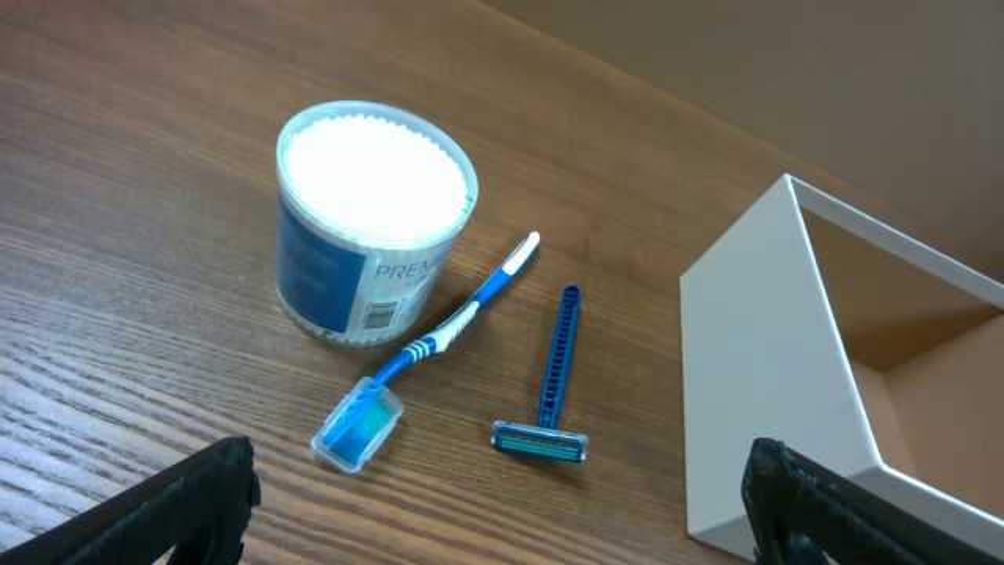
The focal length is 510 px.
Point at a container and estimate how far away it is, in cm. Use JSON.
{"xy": [356, 275], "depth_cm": 19.9}
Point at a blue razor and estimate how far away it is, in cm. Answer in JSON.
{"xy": [538, 440], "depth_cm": 23.7}
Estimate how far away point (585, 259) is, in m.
0.34
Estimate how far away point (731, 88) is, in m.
0.57
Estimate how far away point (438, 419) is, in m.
0.24
